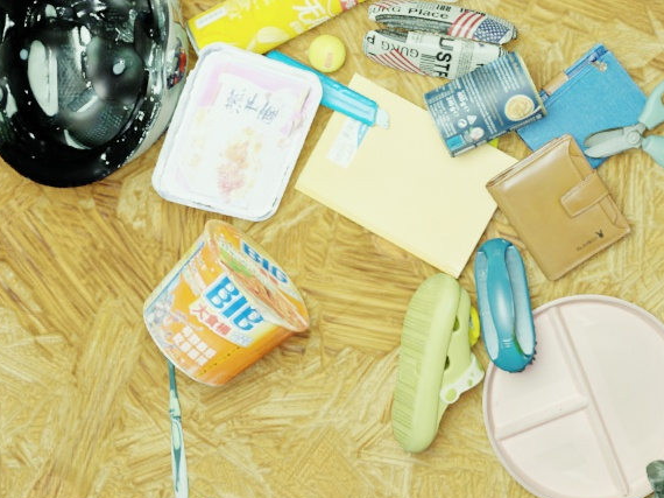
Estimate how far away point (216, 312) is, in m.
1.047
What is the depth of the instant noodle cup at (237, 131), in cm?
111.7
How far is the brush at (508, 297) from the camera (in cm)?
111.3
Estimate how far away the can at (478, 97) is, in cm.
110.6
